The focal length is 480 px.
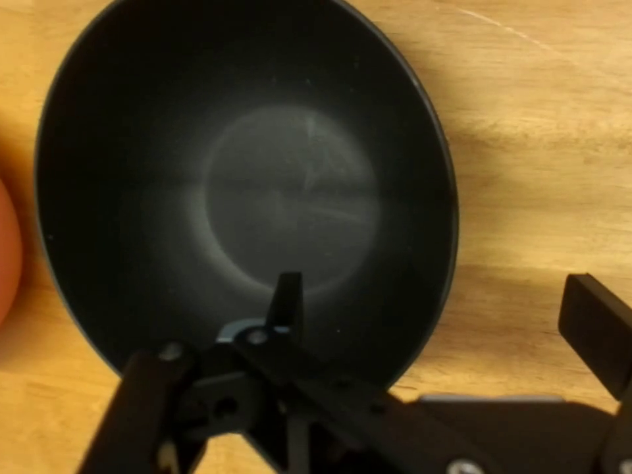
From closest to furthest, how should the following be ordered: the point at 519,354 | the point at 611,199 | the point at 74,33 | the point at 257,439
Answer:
the point at 257,439
the point at 611,199
the point at 519,354
the point at 74,33

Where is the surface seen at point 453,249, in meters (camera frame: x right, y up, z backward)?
(0.048, -0.004, -0.165)

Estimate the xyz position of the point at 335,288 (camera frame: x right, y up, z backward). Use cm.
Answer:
(1.0, -2.5, -23.7)

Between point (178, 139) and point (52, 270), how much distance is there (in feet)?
0.266

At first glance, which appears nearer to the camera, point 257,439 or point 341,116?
point 257,439

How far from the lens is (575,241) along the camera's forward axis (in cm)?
19.9

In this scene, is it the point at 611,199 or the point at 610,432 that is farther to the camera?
the point at 611,199

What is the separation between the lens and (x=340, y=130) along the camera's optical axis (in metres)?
0.222

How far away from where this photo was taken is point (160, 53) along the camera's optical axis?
0.202 metres

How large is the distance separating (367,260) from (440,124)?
9.1 centimetres

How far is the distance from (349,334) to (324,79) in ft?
0.373

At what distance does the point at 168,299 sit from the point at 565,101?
0.200 meters

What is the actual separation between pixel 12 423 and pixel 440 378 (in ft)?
0.978

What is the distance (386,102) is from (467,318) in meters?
0.106

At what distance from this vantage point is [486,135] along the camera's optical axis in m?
0.204

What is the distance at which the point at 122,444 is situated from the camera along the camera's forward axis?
8.3cm

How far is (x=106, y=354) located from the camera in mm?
213

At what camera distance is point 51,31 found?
0.270 m

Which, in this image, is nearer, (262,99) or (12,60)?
(262,99)

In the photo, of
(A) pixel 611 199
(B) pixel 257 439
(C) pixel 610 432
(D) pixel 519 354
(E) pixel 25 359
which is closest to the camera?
(C) pixel 610 432

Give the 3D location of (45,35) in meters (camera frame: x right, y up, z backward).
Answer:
(-0.147, 0.110, -0.272)

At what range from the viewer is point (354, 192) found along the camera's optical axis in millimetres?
226

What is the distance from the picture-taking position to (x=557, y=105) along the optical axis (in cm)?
19.2
